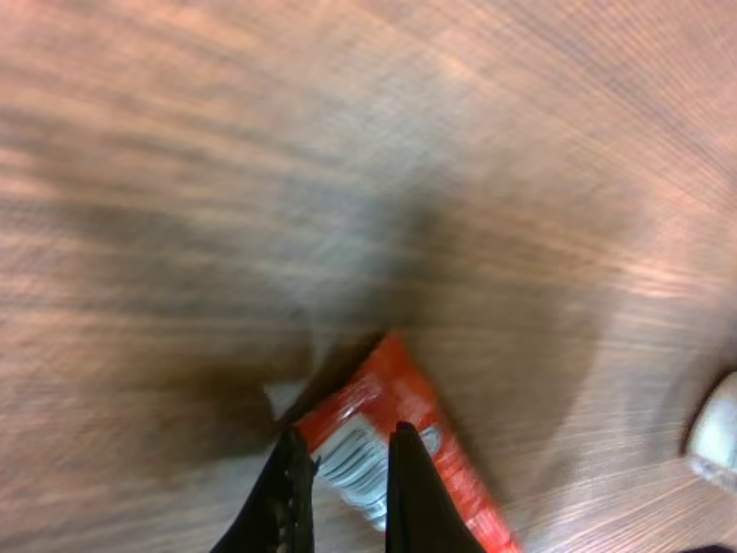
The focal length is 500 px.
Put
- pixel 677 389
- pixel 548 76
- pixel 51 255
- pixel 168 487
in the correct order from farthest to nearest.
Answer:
pixel 677 389, pixel 548 76, pixel 168 487, pixel 51 255

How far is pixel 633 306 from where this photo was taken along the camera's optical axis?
182 millimetres

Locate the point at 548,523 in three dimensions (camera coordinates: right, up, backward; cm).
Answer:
(7.3, -10.0, -20.2)

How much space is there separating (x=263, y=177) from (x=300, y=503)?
0.049 metres

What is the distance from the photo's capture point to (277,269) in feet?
0.290

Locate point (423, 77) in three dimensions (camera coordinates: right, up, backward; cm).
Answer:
(1.0, 3.8, -9.4)

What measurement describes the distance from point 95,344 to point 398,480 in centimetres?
4.9

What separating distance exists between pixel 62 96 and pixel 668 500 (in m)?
0.365

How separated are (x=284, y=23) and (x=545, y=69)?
0.066 meters

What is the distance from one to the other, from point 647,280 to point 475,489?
10.5 centimetres

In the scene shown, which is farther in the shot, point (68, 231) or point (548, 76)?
point (548, 76)

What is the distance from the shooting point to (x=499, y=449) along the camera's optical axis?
0.157 metres

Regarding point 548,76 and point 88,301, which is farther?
point 548,76

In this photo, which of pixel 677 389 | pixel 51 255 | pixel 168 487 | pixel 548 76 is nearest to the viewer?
pixel 51 255

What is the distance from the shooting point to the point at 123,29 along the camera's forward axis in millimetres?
64

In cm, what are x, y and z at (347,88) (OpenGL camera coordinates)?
(-0.4, 3.2, -8.6)

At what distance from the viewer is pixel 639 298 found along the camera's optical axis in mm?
183

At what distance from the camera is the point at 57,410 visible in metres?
0.074

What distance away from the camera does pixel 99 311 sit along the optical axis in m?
0.073

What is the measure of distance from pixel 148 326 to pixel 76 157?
0.027m

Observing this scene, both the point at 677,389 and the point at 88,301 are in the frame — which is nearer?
the point at 88,301

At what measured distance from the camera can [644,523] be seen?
0.943ft

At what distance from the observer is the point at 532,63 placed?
0.362 feet
